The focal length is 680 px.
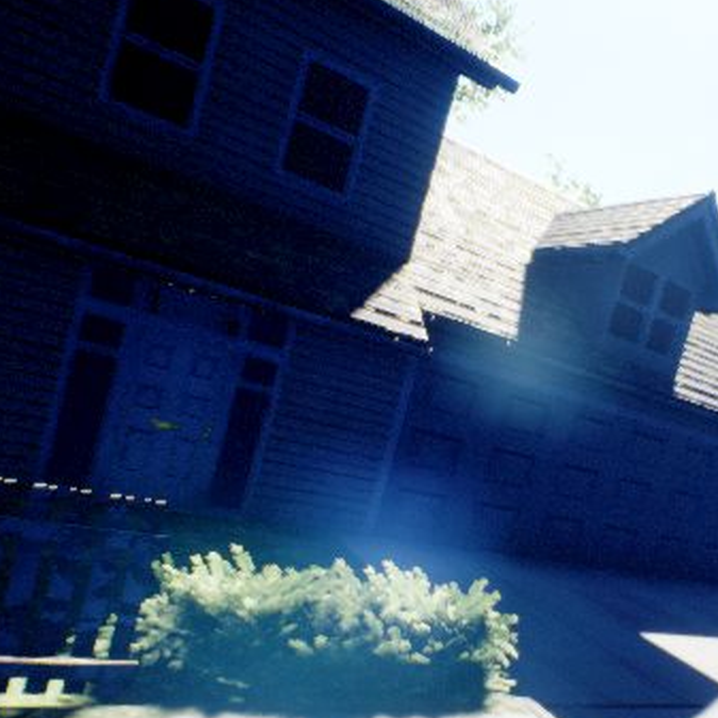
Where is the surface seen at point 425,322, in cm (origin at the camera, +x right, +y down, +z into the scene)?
(99, -47, 973)

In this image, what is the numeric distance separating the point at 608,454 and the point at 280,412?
6.05 meters

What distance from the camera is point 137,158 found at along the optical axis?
874cm

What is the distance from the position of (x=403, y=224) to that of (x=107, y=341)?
13.7 ft

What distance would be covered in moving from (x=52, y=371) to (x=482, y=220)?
8.04 metres

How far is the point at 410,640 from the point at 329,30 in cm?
764

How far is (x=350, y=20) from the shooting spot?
9481 millimetres

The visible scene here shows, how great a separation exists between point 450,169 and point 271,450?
7.68 m

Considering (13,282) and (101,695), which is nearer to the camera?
(101,695)

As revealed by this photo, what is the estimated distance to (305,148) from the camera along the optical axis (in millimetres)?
9860

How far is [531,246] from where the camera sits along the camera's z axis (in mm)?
13570

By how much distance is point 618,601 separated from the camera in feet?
31.6

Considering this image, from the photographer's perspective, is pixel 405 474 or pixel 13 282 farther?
pixel 405 474

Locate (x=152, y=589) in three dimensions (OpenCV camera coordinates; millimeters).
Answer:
(-1811, 2097, 6273)

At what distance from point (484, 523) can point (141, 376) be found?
5.66 m

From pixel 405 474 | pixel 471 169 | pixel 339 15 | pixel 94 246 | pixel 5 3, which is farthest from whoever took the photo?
pixel 471 169

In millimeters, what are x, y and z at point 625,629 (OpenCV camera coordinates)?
(3521, 3585, 8234)

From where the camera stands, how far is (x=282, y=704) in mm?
4429

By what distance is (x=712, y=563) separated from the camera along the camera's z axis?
13.0 metres

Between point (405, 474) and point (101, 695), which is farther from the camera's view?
point (405, 474)

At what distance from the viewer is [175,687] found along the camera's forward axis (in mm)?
4256

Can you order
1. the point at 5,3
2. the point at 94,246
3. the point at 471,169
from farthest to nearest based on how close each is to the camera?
the point at 471,169 > the point at 5,3 > the point at 94,246

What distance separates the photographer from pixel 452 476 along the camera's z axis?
1061cm
